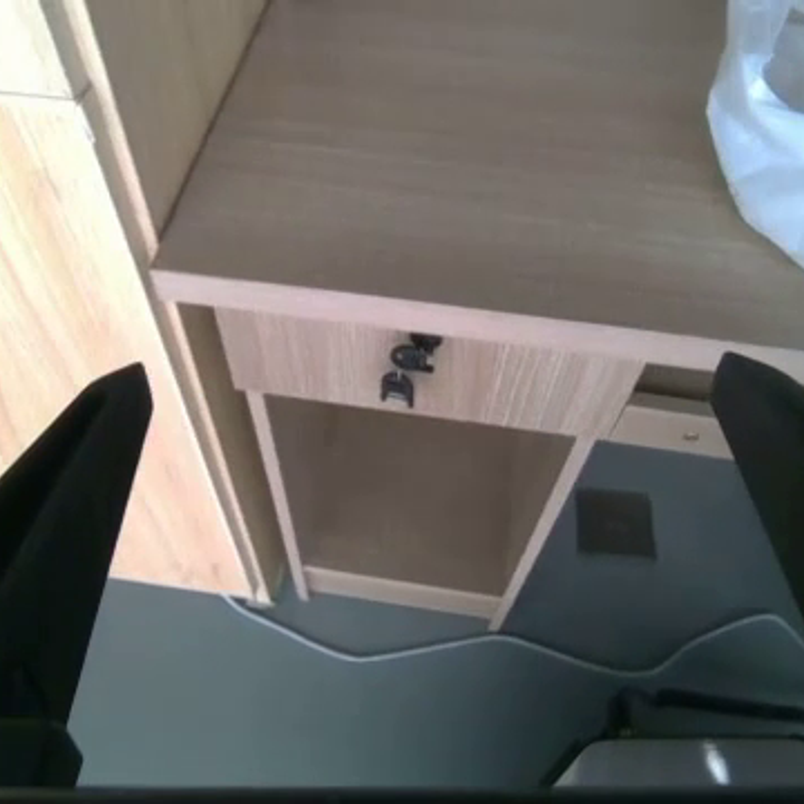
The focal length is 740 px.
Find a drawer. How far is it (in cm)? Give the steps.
Position in the image: (510, 387)
Endpoints: (226, 348), (624, 401)
Span in the image = sqrt((624 - 226)**2 + (401 - 348)**2) = 402 px
True span ~ 28.8 cm
Depth = focal length * true span / span in the image = 740 * 28.8 / 402 = 53.0 cm
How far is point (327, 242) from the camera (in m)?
0.472
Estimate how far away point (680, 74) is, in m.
0.578
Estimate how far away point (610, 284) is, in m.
0.455
